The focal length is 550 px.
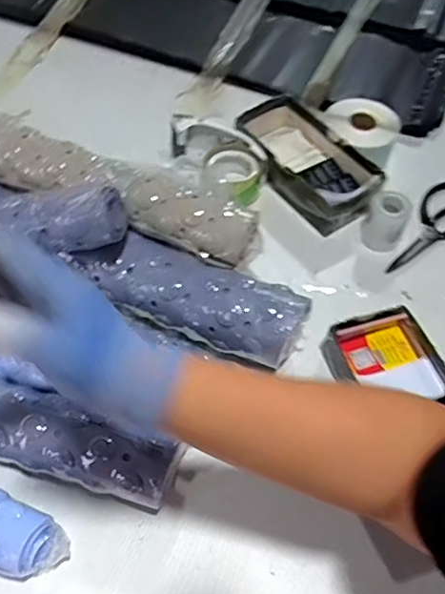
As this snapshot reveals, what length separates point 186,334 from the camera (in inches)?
26.30

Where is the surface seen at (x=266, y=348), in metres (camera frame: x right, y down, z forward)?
(0.049, 0.059, 0.615)

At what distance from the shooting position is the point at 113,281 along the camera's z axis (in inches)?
25.97

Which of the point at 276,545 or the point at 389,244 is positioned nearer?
the point at 276,545

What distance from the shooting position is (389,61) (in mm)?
1035

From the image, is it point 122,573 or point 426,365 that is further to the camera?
point 426,365

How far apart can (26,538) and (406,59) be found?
0.947 meters

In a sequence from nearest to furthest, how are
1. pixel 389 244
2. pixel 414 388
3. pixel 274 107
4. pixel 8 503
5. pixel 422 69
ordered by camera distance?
1. pixel 8 503
2. pixel 414 388
3. pixel 389 244
4. pixel 274 107
5. pixel 422 69

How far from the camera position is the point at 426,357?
64.1 centimetres

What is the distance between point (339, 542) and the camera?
21.20 inches

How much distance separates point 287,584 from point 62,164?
20.61 inches

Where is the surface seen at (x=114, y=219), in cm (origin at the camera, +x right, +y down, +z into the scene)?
(-11.2, -7.6, 60.2)

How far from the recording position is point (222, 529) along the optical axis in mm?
549

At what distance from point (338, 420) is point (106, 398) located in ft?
0.487

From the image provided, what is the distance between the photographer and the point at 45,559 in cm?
49.7

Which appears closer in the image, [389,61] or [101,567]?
[101,567]

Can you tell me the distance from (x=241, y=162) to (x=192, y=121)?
87mm

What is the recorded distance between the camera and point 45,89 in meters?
0.974

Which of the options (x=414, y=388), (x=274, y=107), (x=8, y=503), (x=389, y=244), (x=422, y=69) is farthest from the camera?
(x=422, y=69)

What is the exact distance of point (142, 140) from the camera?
922mm

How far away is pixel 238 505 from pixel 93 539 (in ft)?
0.510

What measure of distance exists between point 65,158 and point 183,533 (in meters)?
0.443

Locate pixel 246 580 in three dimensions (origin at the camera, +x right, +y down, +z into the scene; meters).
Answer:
(0.024, 0.282, 0.512)
